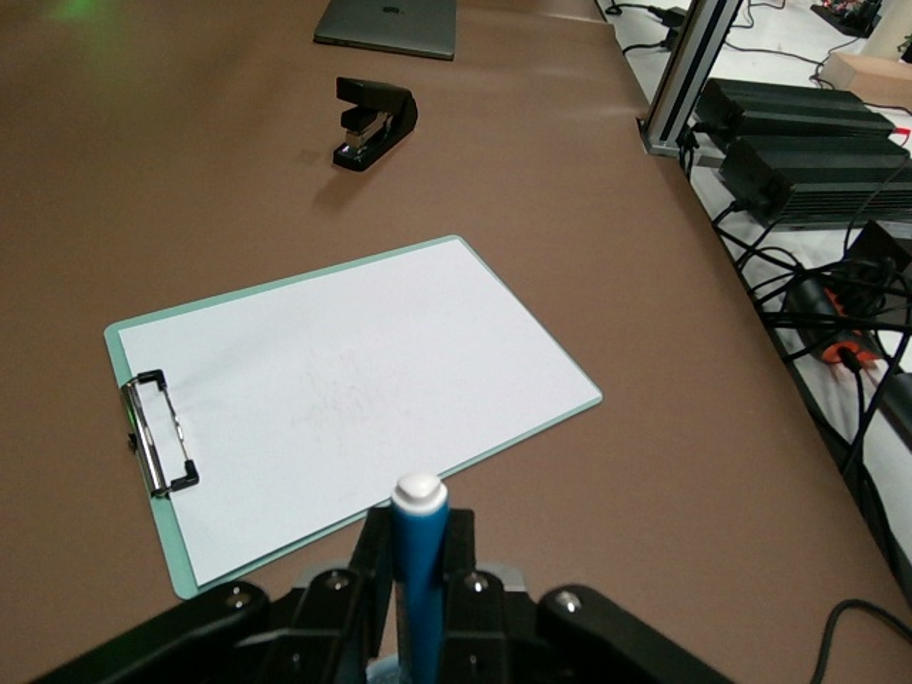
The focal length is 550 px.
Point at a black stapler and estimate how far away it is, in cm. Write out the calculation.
Location: (375, 123)
Edges: (374, 162), (378, 83)
Size in the image = sqrt((378 - 374)^2 + (162 - 83)^2) = 79 px
True size: about 8.3 cm
Distance = focal length * true size / size in the image = 550 * 8.3 / 79 = 57.8 cm
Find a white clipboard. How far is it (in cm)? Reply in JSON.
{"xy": [342, 392], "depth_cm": 39.1}
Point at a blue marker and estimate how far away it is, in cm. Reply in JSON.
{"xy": [419, 563], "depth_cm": 14.1}
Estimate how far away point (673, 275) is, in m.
0.548
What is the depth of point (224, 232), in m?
0.494
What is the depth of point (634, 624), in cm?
10.4
